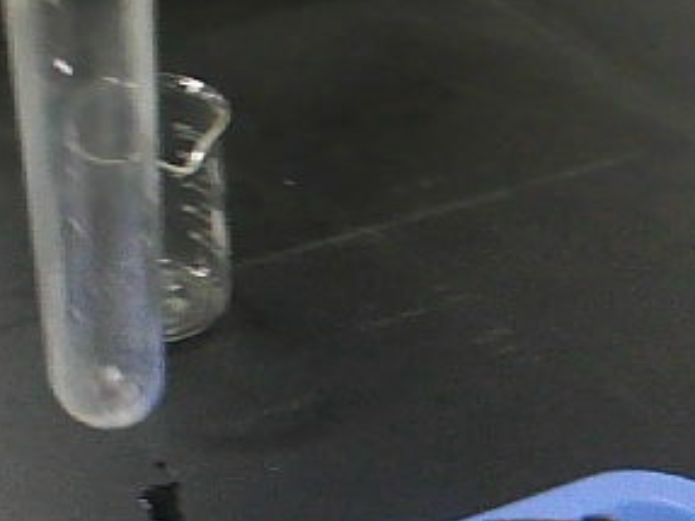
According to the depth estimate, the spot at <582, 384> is 52.4 centimeters from the camera.
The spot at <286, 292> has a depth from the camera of 56.9 centimeters.
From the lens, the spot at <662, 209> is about 64.6 centimeters away.
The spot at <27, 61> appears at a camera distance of 23.2 centimeters.
